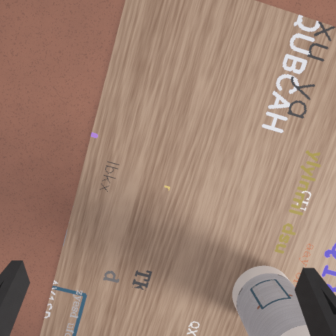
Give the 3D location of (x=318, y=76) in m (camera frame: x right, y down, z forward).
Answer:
(0.130, -0.080, 0.290)

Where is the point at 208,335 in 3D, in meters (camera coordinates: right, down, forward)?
(0.039, 0.165, 0.325)

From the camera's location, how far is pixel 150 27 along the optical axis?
0.898 ft

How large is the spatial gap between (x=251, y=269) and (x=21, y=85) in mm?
265

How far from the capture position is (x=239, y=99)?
0.29 meters

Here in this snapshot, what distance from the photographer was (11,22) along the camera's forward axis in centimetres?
26.6

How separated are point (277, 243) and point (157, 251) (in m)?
0.11

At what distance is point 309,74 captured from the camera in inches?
11.40

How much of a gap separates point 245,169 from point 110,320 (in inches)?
7.58

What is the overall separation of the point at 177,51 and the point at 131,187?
4.87 inches

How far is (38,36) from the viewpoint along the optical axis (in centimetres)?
26.9

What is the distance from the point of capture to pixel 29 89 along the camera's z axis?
0.28 metres

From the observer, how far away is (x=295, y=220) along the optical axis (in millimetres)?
311

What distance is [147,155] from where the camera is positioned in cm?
29.1

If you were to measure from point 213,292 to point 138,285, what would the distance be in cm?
7.2

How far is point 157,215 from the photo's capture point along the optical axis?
0.30 m

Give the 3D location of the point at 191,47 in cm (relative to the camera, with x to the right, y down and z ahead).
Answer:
(2.0, -10.1, 27.9)
